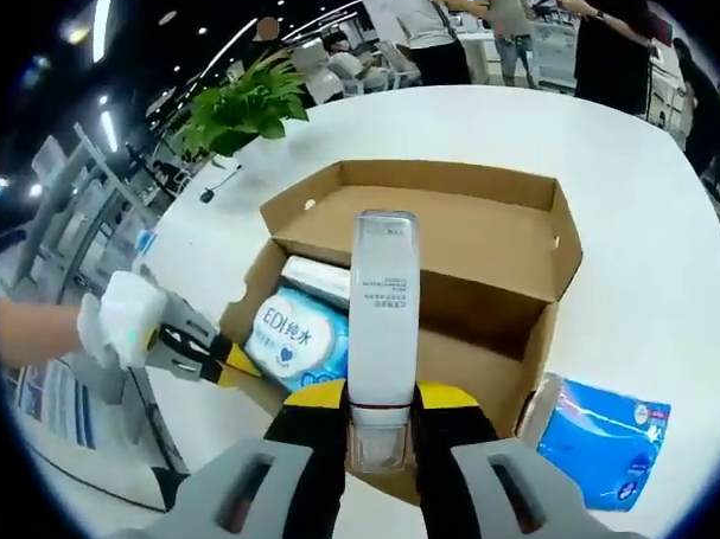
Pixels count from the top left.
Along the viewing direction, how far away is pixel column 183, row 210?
The camera is 96 centimeters from pixel column 183, row 210.
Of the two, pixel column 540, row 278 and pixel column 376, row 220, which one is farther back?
Pixel column 540, row 278 is further.
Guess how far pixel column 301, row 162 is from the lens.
About 61 centimeters from the camera.
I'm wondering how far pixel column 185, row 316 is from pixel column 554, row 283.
approx 32 centimeters
